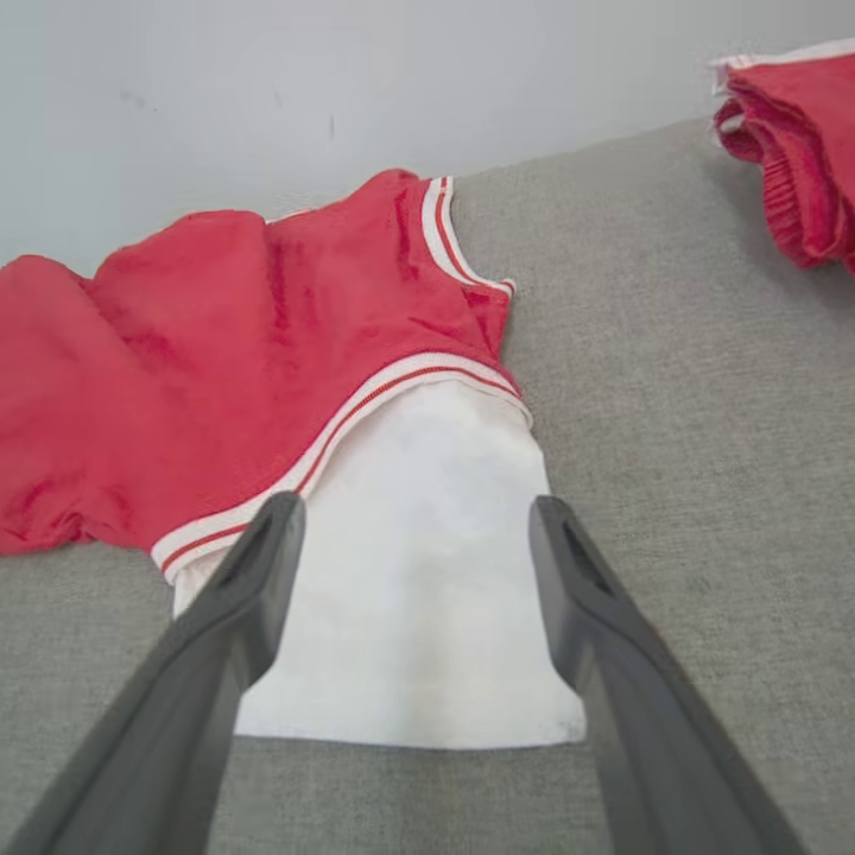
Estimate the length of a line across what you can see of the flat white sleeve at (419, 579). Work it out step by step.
Actual size ~ 10.8 cm
Edges: (409, 747), (433, 380)
Size in pixels = sqrt((433 - 409)**2 + (747 - 380)**2) = 368 px
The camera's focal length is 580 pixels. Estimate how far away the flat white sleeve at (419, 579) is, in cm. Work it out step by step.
Distance = focal length * actual size / size in pixels = 580 * 10.8 / 368 = 17.0 cm
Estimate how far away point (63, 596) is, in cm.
24.2
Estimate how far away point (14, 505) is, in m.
0.242
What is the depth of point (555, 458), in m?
0.202
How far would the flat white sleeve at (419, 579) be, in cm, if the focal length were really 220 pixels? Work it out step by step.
Distance = focal length * actual size / size in pixels = 220 * 10.8 / 368 = 6.5 cm
